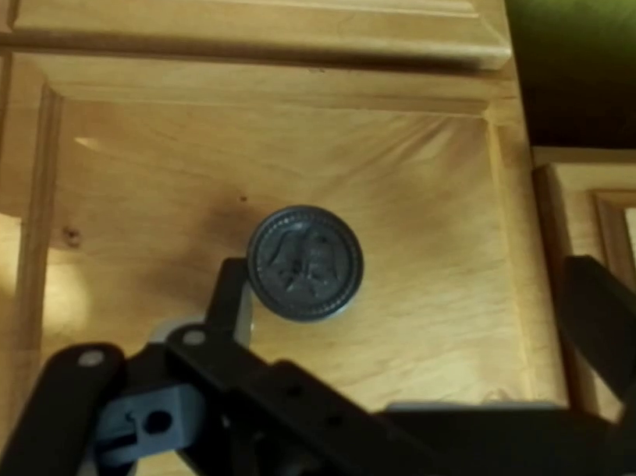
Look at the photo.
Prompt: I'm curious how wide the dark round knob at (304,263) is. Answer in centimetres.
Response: Best guess: 3.1 centimetres.

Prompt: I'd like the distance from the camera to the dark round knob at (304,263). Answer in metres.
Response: The dark round knob at (304,263) sits about 0.149 metres away.

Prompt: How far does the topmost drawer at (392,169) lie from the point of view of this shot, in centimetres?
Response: It's roughly 18.3 centimetres from the lens.

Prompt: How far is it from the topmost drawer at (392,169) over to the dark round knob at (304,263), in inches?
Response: Looks like 2.0 inches.

